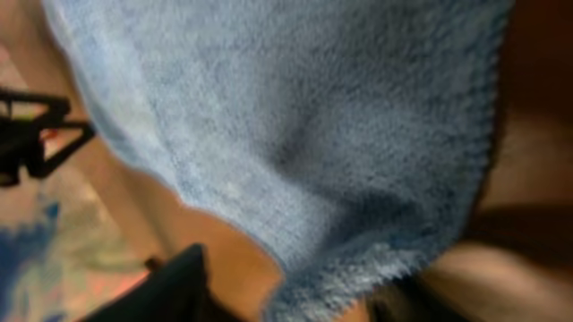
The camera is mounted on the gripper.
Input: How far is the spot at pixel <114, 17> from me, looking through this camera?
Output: Approx. 12.5cm.
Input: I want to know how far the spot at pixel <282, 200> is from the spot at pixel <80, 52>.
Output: Approx. 17.4cm.
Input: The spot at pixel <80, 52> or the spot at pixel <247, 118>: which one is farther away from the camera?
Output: The spot at pixel <80, 52>.
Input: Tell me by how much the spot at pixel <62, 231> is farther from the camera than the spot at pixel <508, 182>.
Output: Approx. 78.9cm.
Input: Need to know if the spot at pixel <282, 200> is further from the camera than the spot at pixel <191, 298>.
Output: Yes.
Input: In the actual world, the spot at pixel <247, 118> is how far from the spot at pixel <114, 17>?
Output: Approx. 8.3cm.
